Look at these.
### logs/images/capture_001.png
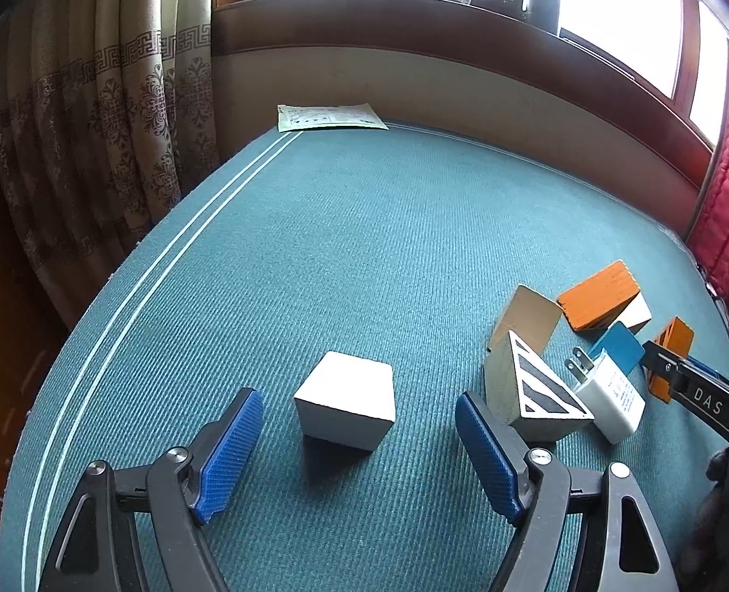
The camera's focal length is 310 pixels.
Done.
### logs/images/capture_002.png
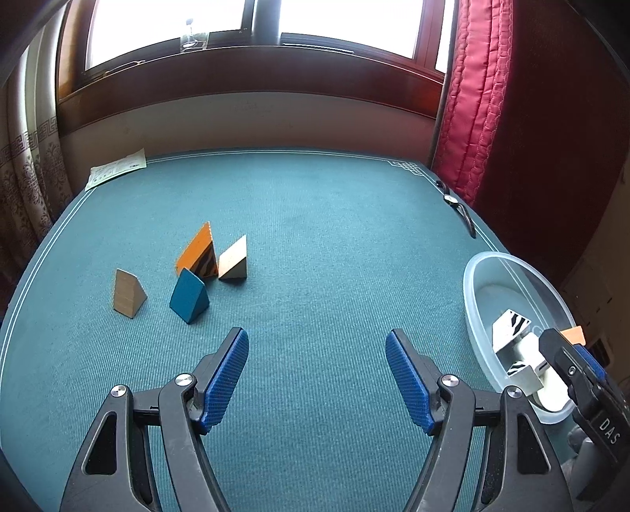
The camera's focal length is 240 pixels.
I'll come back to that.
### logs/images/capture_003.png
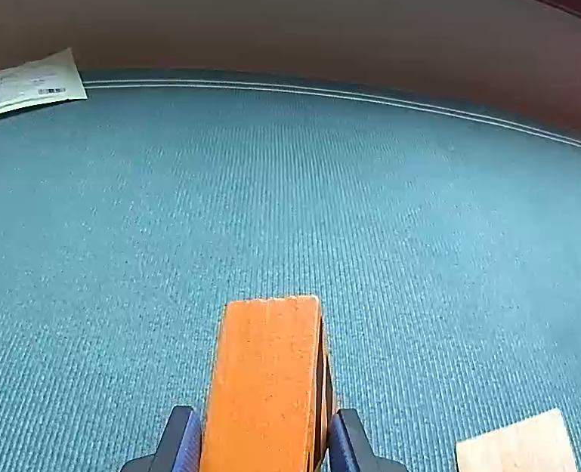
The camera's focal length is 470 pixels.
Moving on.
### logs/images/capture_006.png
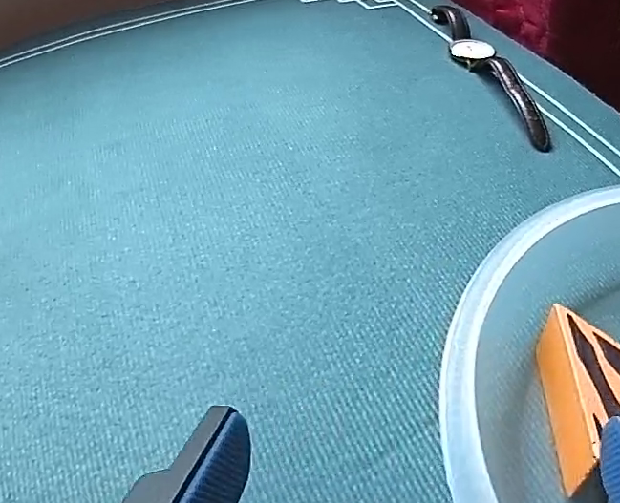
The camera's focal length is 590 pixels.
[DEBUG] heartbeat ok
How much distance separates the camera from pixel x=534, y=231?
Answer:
Approximately 20.2 centimetres
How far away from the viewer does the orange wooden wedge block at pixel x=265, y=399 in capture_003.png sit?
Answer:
Approximately 10.7 centimetres
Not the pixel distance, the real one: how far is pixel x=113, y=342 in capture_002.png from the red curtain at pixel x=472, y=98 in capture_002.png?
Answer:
Approximately 66.8 centimetres
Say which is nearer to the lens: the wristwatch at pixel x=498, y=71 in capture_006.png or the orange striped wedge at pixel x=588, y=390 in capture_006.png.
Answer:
The orange striped wedge
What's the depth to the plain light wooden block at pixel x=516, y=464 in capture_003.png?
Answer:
Approximately 12.3 centimetres
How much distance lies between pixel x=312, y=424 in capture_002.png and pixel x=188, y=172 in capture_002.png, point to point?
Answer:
Approximately 40.7 centimetres
